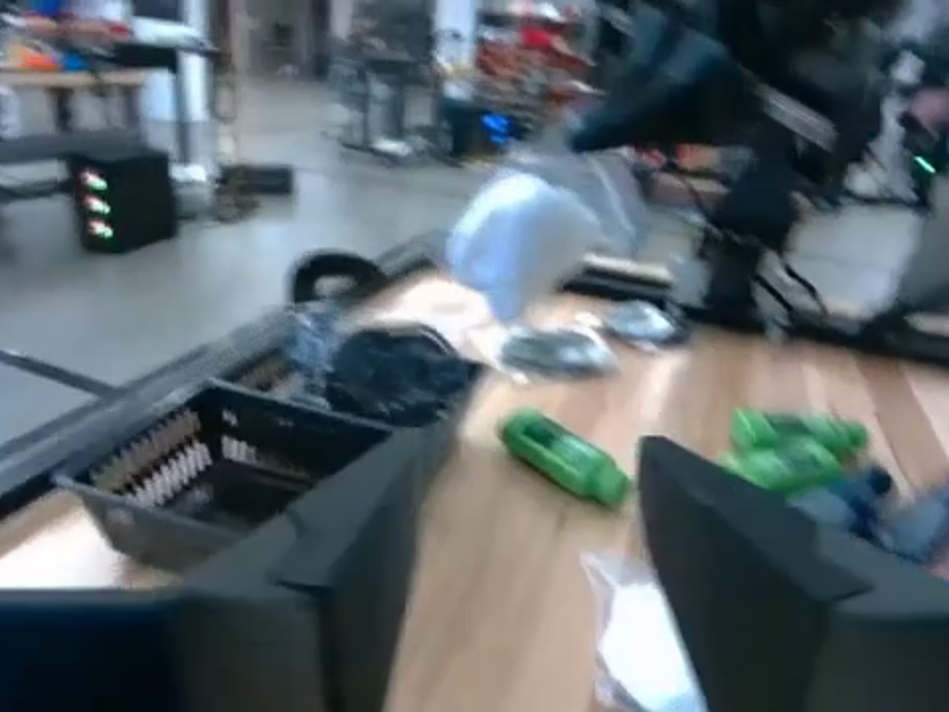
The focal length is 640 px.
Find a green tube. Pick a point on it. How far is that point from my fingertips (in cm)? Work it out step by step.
Where the fingertips would meet: at (532, 472), depth ≈ 11.0 cm
Green tube: at (540, 444), depth ≈ 44.0 cm
Forward = object depth - fingertip depth = 44.0 - 11.0 = 33.0 cm
Right of the fingertips ≈ 3.7 cm
Down from the fingertips ≈ 3.8 cm
Distance = sqrt(forward^2 + right^2 + down^2) = sqrt(33.0^2 + 3.7^2 + 3.8^2) = 33.4 cm
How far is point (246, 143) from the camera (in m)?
5.466
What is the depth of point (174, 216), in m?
4.016
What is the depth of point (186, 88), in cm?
469.9
